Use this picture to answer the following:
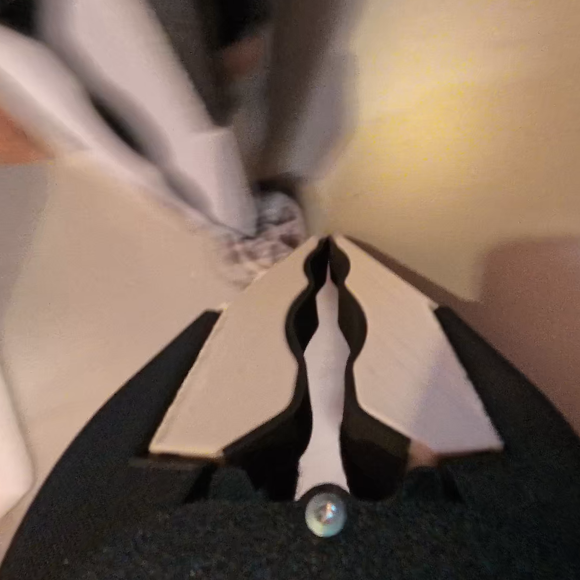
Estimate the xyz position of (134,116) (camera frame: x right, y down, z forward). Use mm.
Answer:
(-42, -48, 107)

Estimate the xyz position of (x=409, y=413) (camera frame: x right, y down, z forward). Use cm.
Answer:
(2.3, 2.3, 6.8)

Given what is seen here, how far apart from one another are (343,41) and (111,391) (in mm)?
222

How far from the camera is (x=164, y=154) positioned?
11.7 centimetres

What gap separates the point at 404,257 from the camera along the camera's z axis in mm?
145

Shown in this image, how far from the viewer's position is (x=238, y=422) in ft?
0.230

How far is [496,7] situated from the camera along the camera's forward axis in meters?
0.112

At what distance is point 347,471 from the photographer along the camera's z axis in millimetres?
178

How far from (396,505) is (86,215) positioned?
8.50 inches

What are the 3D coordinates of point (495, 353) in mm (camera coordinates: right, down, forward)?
(46, 14, 78)

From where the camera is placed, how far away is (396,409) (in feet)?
0.225

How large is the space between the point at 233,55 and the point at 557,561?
13.4 cm

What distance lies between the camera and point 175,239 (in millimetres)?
192

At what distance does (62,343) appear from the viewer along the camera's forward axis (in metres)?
0.245

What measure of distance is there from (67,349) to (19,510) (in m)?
0.153

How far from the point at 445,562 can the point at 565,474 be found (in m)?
0.027

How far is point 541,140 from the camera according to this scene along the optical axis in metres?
0.115
